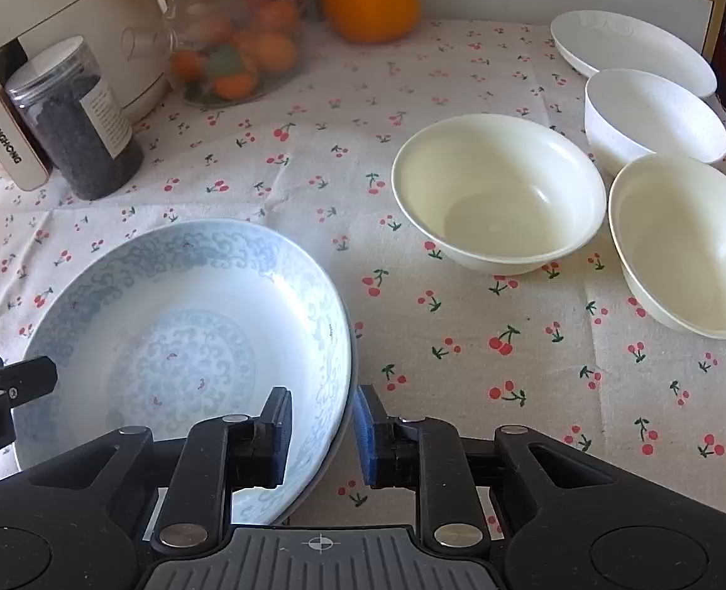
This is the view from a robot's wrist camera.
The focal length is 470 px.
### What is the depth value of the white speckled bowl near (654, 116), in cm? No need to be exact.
30

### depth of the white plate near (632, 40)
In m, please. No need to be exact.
0.40

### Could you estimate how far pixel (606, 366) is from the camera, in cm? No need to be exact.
21

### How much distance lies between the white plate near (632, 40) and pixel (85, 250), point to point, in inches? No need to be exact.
22

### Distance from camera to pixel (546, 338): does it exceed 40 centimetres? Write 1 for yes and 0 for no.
0

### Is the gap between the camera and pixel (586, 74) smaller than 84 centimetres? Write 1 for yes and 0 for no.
1

